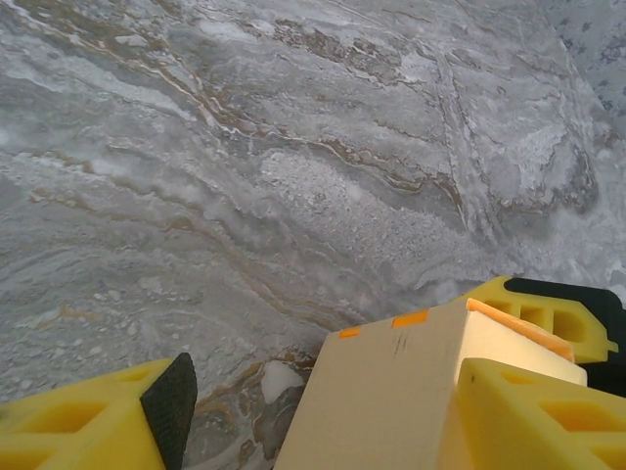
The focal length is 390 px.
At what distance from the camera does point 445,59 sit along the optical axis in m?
0.372

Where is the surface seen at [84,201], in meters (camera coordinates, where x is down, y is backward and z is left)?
(-0.016, -0.176, 0.108)

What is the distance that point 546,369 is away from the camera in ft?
0.356

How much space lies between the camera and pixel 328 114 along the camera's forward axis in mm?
270

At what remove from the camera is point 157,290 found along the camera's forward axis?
17.7cm

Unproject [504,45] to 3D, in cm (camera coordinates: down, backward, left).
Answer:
(-22.4, -44.7, -22.0)

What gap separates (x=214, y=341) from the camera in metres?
0.181

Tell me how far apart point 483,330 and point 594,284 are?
0.327 meters

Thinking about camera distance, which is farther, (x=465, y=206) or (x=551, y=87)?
(x=551, y=87)

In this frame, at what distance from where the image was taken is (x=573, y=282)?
0.339m

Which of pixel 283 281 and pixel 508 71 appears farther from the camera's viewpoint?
pixel 508 71

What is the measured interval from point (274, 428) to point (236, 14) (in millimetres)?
260

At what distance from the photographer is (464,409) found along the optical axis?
3.54 inches

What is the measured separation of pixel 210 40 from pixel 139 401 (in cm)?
23.7

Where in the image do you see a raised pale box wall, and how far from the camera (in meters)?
[391, 401], 0.110 meters

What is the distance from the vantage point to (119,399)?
0.069 meters

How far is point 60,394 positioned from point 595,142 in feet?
1.894

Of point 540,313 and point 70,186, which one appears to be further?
point 70,186
